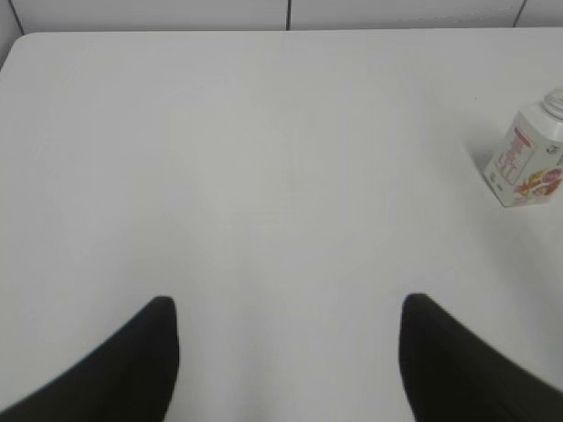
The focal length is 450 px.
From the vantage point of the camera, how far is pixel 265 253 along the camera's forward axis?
0.367 meters

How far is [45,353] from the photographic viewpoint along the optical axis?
30.5 cm

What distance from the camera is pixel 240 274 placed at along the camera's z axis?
0.353m

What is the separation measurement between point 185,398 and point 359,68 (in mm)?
436

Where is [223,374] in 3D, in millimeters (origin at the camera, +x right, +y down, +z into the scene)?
(-38, 108, 301)

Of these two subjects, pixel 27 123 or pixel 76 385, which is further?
pixel 27 123

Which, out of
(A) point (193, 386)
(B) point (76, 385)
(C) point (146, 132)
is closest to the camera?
(B) point (76, 385)

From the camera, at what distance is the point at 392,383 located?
0.303m

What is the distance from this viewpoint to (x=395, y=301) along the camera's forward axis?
0.343 meters

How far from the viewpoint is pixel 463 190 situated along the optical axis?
0.426 meters

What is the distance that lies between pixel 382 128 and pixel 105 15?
0.410 meters

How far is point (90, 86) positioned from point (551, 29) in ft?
2.108

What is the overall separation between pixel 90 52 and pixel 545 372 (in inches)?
22.60

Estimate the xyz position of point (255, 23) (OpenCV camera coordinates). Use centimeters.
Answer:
(-3.7, -26.5, 62.8)

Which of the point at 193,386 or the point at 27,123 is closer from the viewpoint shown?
the point at 193,386

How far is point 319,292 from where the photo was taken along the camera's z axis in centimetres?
34.5

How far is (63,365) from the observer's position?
0.984 feet

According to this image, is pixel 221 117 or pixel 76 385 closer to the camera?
pixel 76 385

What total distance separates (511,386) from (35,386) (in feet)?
0.985

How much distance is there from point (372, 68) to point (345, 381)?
402 millimetres

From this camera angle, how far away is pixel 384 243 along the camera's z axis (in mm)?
380

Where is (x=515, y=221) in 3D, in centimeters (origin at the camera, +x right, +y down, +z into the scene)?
(20.8, 0.9, 40.4)

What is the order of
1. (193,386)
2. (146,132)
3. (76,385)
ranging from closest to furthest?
(76,385), (193,386), (146,132)
